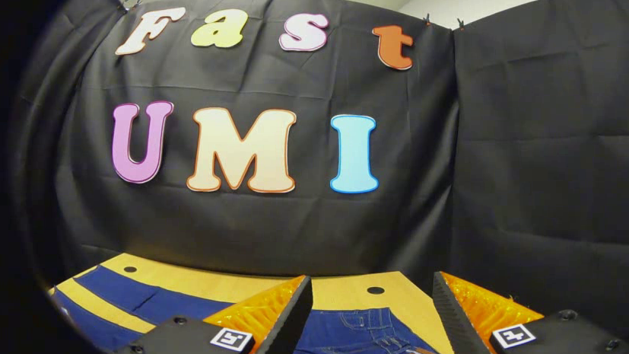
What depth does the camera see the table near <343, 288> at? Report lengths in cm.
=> The table near <343, 288> sits about 73 centimetres away.
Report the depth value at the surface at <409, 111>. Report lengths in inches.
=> Close to 36 inches.
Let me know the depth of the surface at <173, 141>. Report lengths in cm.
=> Roughly 75 centimetres.
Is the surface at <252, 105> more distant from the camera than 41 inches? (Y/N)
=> N
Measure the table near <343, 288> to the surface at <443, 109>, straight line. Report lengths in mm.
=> 944 millimetres
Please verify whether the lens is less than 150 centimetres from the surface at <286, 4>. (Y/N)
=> Y
